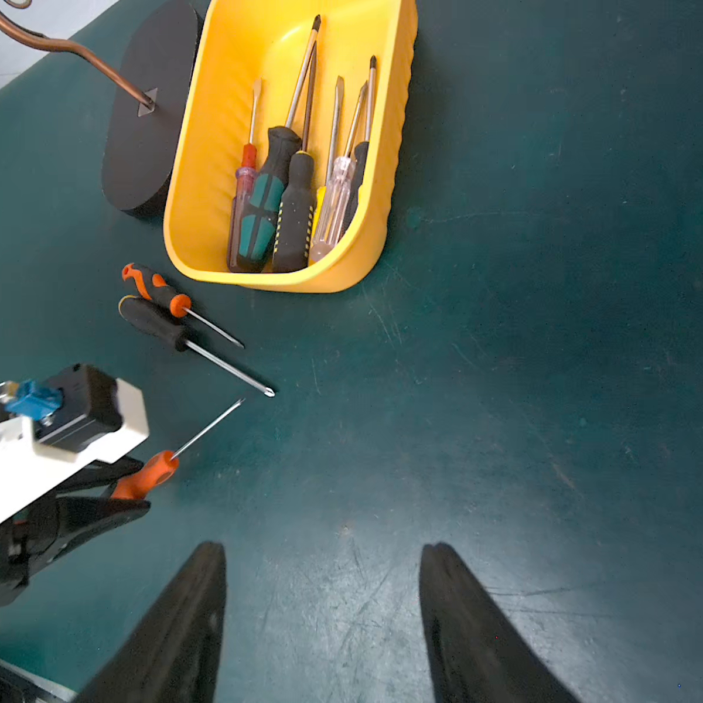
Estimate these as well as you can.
the black-handled screwdriver at (151, 320) side relative to gripper (left/right): left
TCP to the black-handled screwdriver at (151, 320) along tool axis: 0.260 m
gripper-frame offset to the shallow yellow plastic storage box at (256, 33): 0.045 m left, 0.162 m up and 0.355 m forward
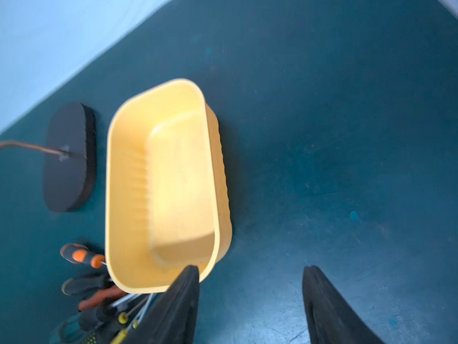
the yellow storage box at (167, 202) side relative to gripper (left/right): left
TCP to the yellow storage box along tool axis: 0.194 m
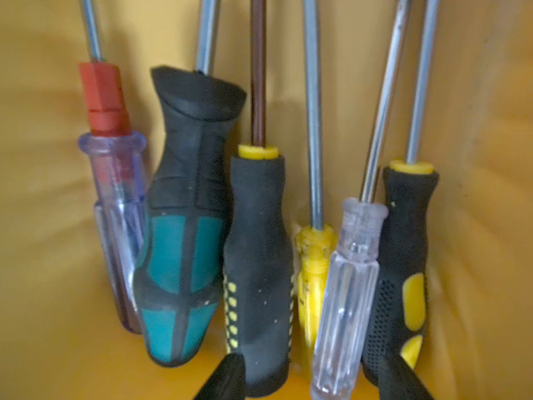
the shallow yellow plastic storage box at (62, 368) side relative to gripper (left/right): left
TCP to the shallow yellow plastic storage box along tool axis: 0.006 m
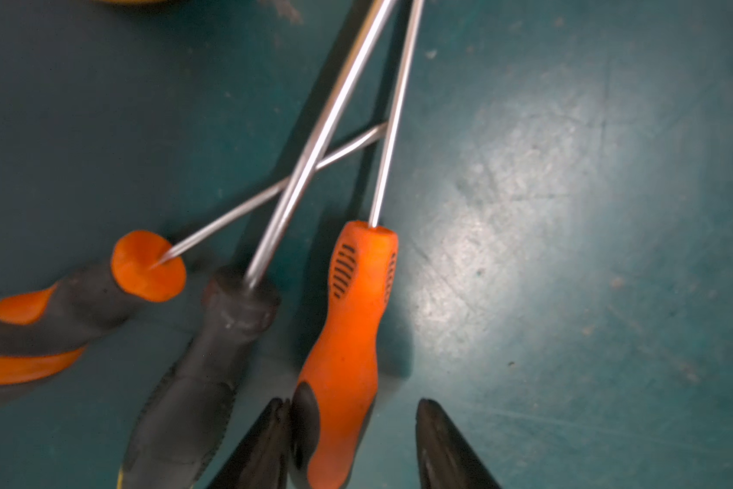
the orange-and-black-handled screwdriver at (17, 342) side relative to gripper (left/right): left
